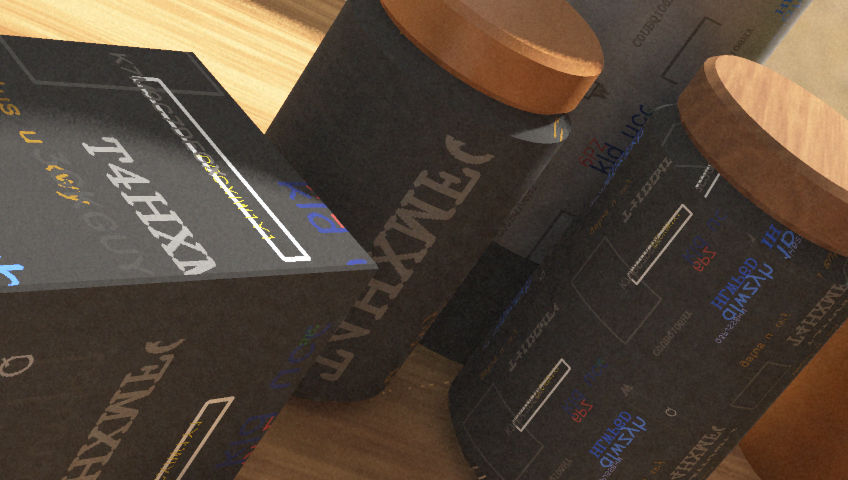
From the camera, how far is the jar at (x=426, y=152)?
Its depth is about 36.1 centimeters.
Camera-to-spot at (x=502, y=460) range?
40.7 centimeters or so.
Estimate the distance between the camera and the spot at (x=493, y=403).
About 41.0 centimeters from the camera.
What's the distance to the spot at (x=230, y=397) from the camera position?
It's 32.8 centimeters away.
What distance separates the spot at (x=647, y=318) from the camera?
Roughly 38.2 centimeters from the viewpoint.
